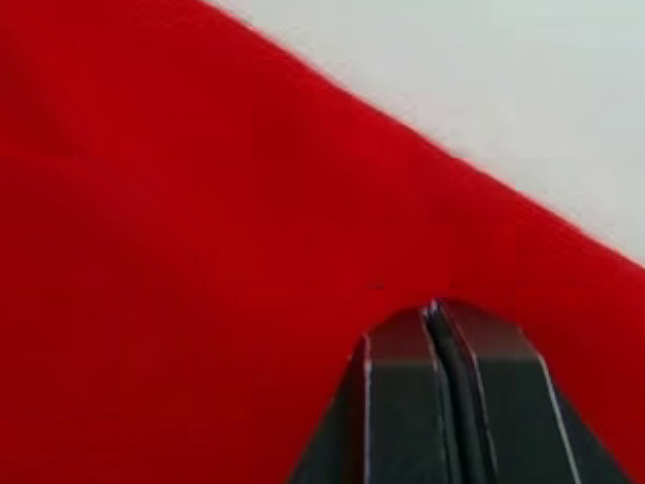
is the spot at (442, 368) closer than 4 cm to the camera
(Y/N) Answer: N
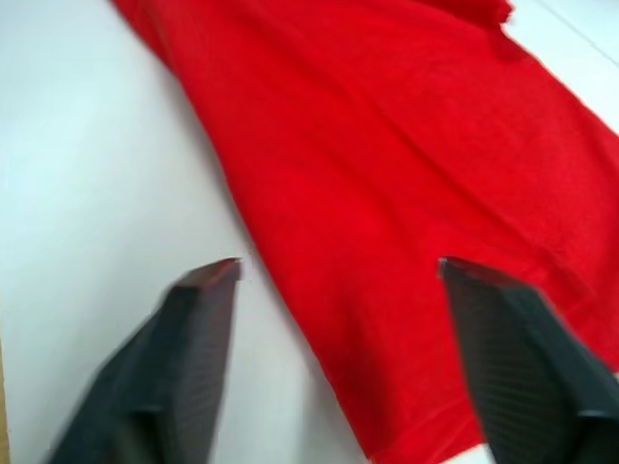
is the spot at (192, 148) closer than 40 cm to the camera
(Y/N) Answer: Y
